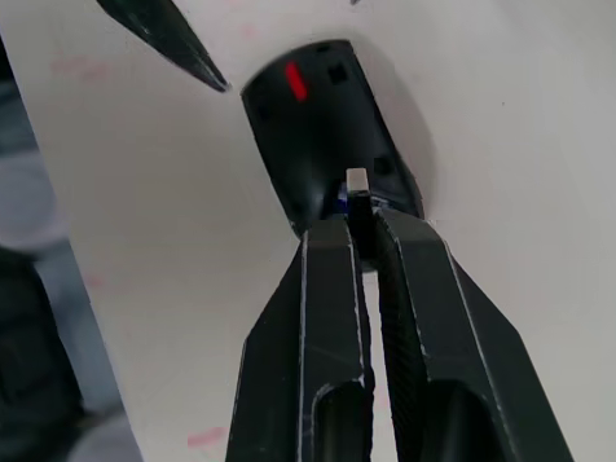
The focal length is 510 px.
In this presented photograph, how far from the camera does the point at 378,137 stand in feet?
0.673

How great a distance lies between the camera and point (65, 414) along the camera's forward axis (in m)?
0.421

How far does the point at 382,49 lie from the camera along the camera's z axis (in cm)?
22.6

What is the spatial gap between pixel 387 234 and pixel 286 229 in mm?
162

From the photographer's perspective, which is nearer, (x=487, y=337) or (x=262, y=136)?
(x=487, y=337)

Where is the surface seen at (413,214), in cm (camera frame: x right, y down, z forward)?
(4.2, -0.7, 20.4)

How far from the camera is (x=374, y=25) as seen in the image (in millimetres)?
226

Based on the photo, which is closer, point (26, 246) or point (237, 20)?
point (237, 20)

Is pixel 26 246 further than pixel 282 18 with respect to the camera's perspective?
Yes

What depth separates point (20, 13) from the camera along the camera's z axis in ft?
0.844

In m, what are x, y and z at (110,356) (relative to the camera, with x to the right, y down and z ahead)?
(-0.101, 0.063, 0.264)

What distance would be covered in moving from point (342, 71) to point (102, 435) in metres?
0.375

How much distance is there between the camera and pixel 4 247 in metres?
0.413

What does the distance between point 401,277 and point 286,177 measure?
0.479ft

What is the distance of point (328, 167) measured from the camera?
206mm

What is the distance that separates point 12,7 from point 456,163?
240 millimetres

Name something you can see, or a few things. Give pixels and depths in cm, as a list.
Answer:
- receiver (356, 184): 10.2 cm

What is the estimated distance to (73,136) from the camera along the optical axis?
25.7 cm
